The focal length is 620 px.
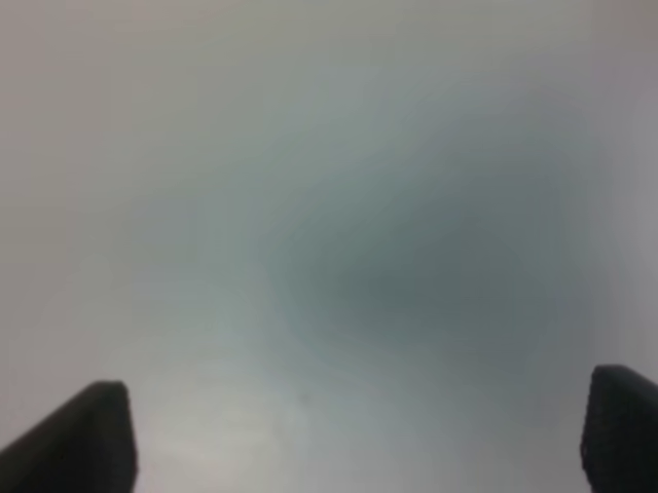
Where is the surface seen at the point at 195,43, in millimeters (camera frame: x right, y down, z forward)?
(-72, -109, 336)

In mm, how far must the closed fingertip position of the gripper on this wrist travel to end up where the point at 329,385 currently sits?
205

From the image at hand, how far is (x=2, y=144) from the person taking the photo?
331 millimetres

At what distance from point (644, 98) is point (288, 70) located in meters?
0.190

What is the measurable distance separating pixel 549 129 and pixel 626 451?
0.853 ft

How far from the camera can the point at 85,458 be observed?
100mm

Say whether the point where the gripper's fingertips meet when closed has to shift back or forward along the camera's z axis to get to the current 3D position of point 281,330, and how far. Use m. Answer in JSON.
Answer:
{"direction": "forward", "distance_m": 0.204}

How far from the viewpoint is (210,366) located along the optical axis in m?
0.322

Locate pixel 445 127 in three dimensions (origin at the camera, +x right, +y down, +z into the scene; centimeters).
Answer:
(6.1, -6.4, 33.5)

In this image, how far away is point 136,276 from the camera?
32.6 centimetres

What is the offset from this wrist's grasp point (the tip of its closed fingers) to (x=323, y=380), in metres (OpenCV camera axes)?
(-0.007, 0.039, 0.202)

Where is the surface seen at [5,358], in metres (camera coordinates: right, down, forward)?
(-0.165, 0.057, 0.321)

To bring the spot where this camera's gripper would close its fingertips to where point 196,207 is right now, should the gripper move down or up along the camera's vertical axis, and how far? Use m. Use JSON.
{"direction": "up", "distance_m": 0.051}

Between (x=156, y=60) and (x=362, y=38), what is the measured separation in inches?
4.34

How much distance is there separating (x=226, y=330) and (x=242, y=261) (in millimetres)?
36

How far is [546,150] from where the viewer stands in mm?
334

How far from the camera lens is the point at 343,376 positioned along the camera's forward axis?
322 millimetres

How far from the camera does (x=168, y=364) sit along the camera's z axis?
32.1 cm

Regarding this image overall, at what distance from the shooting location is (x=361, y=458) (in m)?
0.318

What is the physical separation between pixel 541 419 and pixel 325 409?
11.0cm

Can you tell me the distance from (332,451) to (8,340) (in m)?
0.174

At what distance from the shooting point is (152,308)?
1.063 feet
